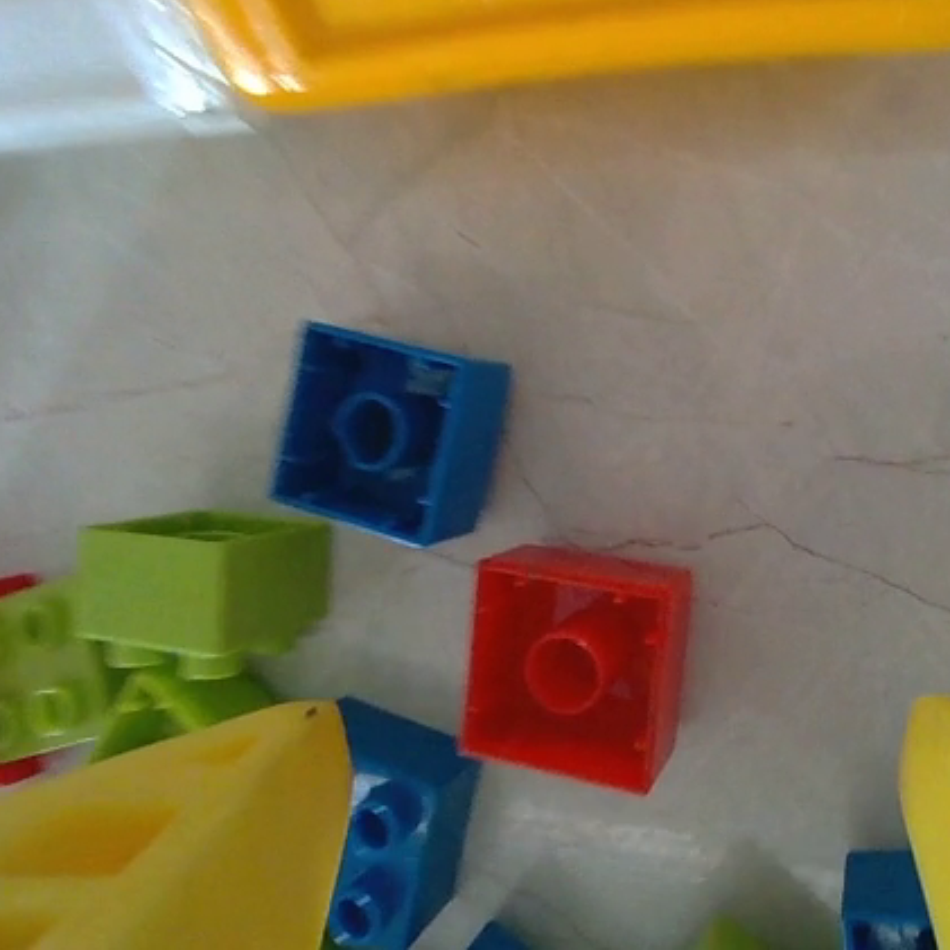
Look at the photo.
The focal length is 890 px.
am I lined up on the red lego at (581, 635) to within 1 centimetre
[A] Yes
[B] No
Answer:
B
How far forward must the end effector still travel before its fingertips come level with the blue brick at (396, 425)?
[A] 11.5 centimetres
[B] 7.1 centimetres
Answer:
B
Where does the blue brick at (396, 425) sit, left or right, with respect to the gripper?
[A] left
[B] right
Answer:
A
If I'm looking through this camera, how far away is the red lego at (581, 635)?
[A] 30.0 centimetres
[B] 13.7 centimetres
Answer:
B
